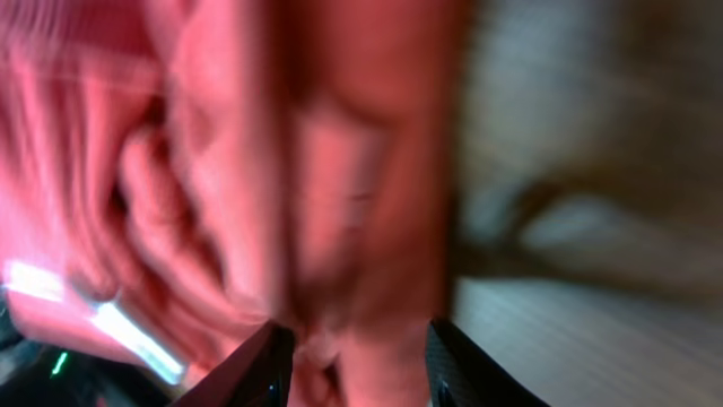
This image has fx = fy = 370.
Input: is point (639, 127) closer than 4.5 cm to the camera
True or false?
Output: False.
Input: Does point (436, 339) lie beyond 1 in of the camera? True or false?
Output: True.
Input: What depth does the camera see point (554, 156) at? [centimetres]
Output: Looks like 8.1 cm.
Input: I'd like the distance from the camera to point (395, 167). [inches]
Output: Around 3.7 in.
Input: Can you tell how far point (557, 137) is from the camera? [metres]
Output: Around 0.079 m.
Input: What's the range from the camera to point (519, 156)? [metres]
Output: About 0.085 m.
